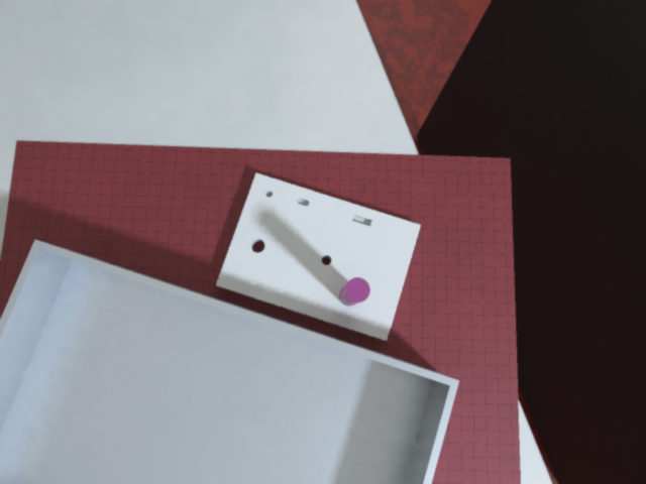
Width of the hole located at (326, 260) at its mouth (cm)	0.8
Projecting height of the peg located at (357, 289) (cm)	7.0
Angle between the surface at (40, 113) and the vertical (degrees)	90
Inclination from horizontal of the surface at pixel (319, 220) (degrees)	0
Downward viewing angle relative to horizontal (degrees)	81
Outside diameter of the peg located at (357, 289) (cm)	1.6
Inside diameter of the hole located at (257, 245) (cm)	1.1
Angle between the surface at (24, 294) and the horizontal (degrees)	89
